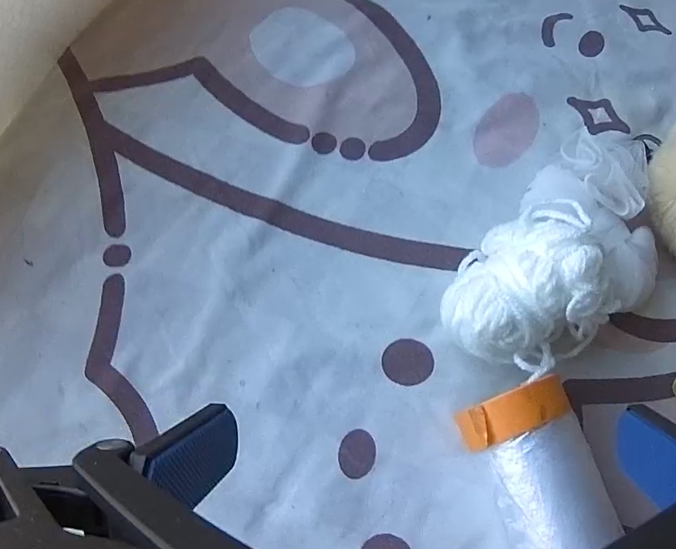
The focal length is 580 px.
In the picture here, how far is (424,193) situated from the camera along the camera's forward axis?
0.868 ft

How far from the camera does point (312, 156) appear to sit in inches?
10.70

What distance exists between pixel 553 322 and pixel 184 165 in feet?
0.610

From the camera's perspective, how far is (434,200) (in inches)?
10.36

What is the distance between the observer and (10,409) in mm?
235

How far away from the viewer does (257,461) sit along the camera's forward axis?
22.7 centimetres

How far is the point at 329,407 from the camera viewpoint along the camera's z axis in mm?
233

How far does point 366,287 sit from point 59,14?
24.5cm

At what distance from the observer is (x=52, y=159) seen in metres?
0.283

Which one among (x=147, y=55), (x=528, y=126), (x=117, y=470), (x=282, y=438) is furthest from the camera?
(x=147, y=55)

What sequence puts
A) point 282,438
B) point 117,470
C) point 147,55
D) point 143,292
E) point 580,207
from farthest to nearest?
point 147,55 → point 143,292 → point 282,438 → point 580,207 → point 117,470

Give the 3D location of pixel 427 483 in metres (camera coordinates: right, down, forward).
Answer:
(0.035, 0.085, 0.222)

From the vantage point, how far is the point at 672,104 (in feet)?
0.931

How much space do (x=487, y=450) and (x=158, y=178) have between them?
19.6cm

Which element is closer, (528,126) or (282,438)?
(282,438)

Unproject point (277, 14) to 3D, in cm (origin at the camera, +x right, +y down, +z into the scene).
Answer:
(-3.8, -14.8, 30.5)

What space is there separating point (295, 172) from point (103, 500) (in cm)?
20.6

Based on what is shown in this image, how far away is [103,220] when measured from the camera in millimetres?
267

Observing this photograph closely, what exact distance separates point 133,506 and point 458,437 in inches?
6.78

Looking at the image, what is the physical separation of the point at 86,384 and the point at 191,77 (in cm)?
16.7

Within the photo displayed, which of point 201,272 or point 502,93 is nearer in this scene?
point 201,272

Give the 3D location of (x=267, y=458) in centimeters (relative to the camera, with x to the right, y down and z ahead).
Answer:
(-3.0, 7.5, 22.7)

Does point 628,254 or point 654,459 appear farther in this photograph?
point 628,254
